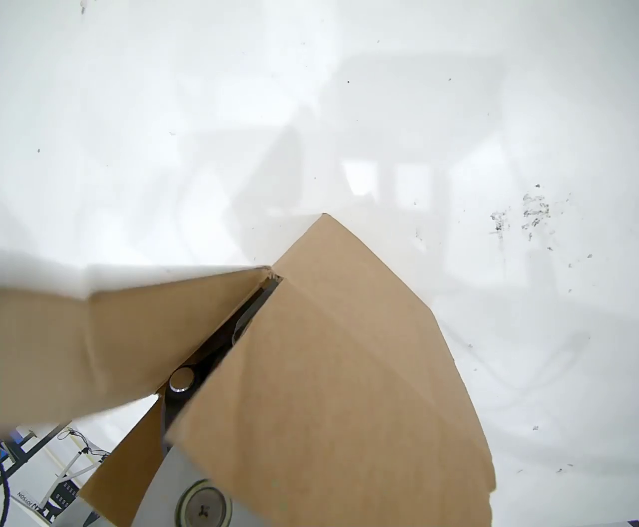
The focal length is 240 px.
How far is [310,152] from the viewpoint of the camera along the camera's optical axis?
0.393 feet

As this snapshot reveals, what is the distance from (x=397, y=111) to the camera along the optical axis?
0.10m

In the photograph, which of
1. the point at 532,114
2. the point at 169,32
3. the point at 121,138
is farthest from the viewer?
the point at 121,138

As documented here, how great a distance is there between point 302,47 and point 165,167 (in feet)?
0.34

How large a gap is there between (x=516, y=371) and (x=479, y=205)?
0.10m

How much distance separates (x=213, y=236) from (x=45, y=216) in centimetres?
16.4

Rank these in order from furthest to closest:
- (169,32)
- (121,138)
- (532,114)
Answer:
1. (121,138)
2. (169,32)
3. (532,114)

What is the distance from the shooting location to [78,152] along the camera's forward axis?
6.46 inches

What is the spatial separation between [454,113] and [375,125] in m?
0.03

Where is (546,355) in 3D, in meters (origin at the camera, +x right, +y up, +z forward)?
(0.138, -0.051, 0.118)

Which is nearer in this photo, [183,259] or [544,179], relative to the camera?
[544,179]

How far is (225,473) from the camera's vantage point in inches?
1.87

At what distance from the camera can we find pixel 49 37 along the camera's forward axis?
137 millimetres

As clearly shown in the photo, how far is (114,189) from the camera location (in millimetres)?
166

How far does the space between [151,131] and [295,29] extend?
0.10m

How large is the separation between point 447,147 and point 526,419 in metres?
0.17

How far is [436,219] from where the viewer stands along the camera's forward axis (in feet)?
0.37

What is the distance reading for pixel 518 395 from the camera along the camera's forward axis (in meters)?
0.13

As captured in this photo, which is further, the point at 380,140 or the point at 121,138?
the point at 121,138

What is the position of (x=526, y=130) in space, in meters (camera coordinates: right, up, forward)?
(0.096, 0.055, 0.089)

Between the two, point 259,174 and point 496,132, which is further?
point 259,174

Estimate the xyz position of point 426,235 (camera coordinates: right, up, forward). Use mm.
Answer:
(64, 13, 117)

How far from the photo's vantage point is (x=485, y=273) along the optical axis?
0.375 feet
